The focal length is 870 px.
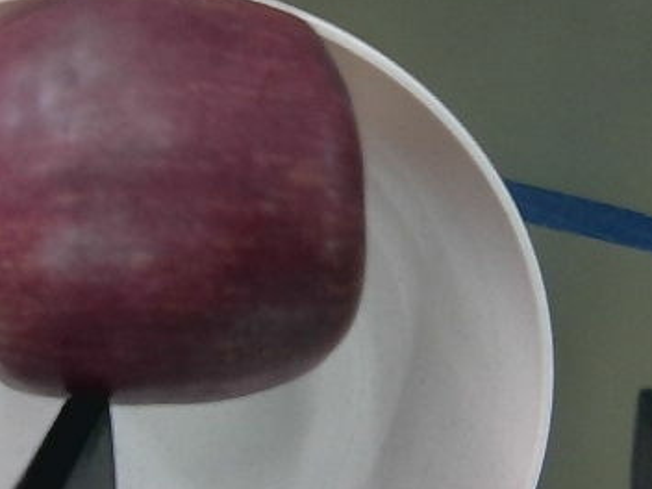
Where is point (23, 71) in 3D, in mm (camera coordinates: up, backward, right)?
(27, -133, -47)

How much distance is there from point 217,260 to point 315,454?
10.6cm

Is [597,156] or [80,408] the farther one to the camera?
[597,156]

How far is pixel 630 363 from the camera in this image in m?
0.254

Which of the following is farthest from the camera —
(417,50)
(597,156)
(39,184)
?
(597,156)

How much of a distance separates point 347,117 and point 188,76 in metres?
0.032

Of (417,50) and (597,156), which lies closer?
(417,50)

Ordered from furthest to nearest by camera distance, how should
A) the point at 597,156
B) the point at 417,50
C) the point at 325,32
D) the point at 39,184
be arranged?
the point at 597,156 → the point at 417,50 → the point at 325,32 → the point at 39,184

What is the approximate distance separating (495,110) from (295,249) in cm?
10.2

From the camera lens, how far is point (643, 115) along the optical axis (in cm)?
23.4

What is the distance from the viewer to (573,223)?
23.7 cm

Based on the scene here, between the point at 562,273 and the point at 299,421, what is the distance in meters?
0.083

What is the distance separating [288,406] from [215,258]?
0.311 feet

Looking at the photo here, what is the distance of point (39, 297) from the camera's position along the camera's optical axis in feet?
0.433

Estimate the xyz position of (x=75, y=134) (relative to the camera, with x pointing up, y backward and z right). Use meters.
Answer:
(0.017, -0.130, -0.038)

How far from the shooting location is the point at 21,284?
0.132 metres

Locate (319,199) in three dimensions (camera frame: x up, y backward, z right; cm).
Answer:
(0.7, -14.2, -0.1)

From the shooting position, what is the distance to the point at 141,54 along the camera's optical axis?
0.134m

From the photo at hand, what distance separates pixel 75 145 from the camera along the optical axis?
5.10 inches

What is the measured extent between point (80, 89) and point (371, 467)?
0.452 feet

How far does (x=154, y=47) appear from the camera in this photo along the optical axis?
13.5 centimetres

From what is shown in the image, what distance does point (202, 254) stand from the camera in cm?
13.4

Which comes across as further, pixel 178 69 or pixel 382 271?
pixel 382 271
